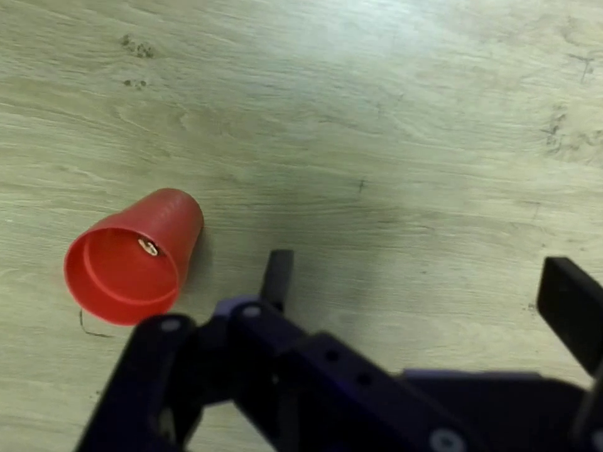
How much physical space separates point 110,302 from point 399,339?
25.7cm

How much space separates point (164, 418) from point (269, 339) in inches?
1.10

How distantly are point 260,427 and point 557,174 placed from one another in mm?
362

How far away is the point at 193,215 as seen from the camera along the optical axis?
37.8 cm

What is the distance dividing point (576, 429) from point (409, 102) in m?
0.32

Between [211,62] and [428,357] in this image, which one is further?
[428,357]

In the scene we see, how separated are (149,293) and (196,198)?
0.294 feet

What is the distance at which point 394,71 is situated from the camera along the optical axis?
35.5 cm

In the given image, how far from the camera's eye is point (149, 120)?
376 millimetres

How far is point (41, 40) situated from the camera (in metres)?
0.36

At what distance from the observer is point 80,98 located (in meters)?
0.37

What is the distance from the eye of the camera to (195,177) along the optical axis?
1.285 ft

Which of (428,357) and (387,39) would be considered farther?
(428,357)

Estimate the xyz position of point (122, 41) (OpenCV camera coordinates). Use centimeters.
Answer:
(-13.5, -14.0, 35.6)

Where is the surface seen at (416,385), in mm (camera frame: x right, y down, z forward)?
(23, 32, 90)

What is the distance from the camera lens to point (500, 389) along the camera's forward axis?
0.296 ft

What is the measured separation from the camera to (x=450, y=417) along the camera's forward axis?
0.237 feet

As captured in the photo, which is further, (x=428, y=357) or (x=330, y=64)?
(x=428, y=357)

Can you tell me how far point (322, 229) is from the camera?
1.320 ft

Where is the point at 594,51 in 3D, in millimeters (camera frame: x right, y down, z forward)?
(225, -134, 345)

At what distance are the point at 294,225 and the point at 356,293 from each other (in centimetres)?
8.7
